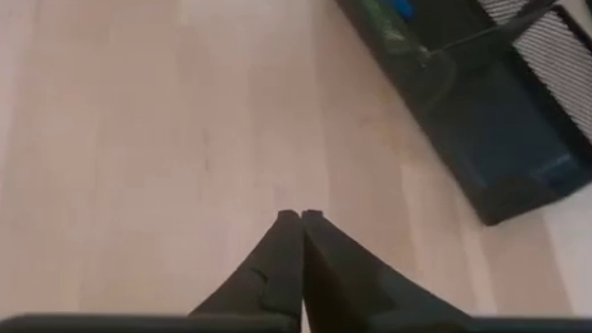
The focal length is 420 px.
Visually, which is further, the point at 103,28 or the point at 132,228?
the point at 103,28

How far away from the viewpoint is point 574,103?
0.306m

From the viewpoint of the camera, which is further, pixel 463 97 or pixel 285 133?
pixel 463 97

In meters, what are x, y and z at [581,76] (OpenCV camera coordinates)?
(0.187, -0.060, 0.295)

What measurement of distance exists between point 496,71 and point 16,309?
1.129 ft

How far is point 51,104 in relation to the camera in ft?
0.782

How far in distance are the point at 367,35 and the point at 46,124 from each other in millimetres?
220

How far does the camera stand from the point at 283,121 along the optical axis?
0.270 m

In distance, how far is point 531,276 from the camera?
0.878 feet

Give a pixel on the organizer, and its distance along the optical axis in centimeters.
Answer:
(514, 96), 31.8 centimeters

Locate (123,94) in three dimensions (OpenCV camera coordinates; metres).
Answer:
(-0.107, -0.045, 0.252)

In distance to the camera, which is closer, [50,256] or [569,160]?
[50,256]

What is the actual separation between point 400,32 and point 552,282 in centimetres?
18.5

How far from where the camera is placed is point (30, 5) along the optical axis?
26.0cm

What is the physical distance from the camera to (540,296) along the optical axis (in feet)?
0.865

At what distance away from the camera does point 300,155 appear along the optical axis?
10.37 inches

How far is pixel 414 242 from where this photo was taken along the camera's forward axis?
25.9 cm

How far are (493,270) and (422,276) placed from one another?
4.7 cm
